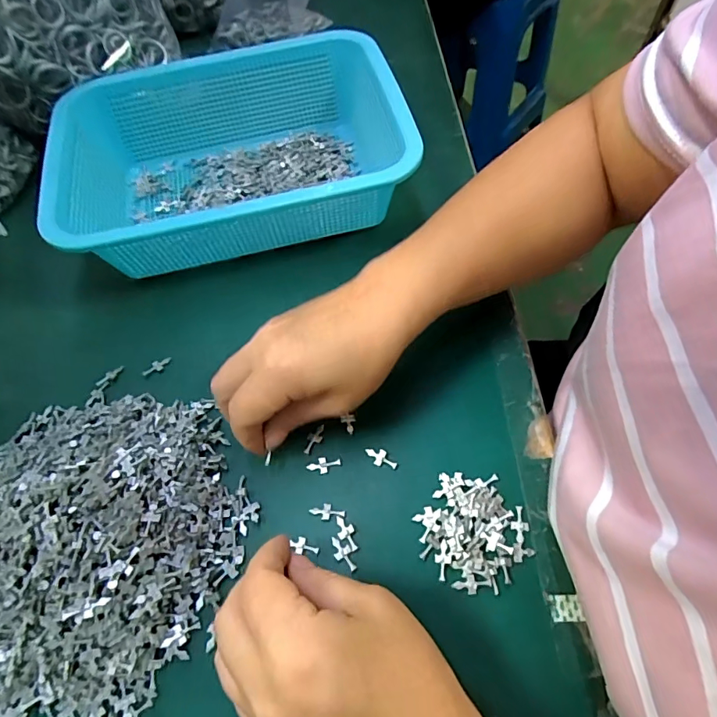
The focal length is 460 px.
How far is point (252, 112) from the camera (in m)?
0.333
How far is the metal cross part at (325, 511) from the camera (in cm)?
27.8
